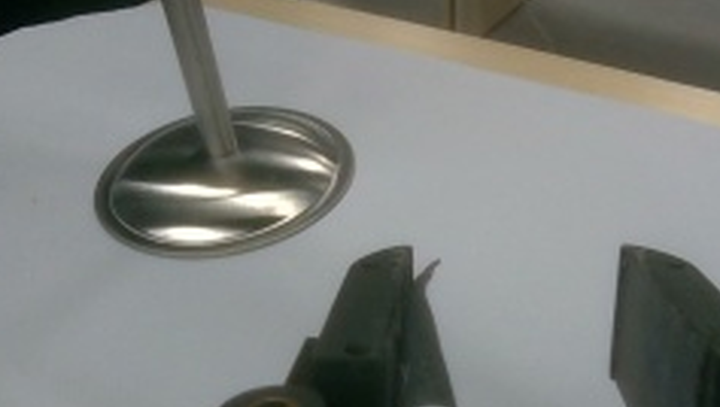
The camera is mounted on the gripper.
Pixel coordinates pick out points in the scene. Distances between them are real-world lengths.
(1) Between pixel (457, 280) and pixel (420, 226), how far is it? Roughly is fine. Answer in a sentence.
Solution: Taking depth into account, pixel (420, 226) and pixel (457, 280) are 0.05 m apart.
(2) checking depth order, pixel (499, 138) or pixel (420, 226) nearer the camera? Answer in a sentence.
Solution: Checking pixel (499, 138) against pixel (420, 226), the one with less depth is pixel (420, 226).
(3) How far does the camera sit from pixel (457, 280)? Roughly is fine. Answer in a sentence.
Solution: Measured from the camera, pixel (457, 280) is 0.33 m away.
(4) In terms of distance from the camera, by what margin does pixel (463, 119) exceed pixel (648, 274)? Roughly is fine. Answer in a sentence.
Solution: Along the viewing axis, pixel (463, 119) lies beyond pixel (648, 274) by 0.36 m.
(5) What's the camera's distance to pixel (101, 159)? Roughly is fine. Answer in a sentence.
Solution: The depth of pixel (101, 159) is 0.43 m.
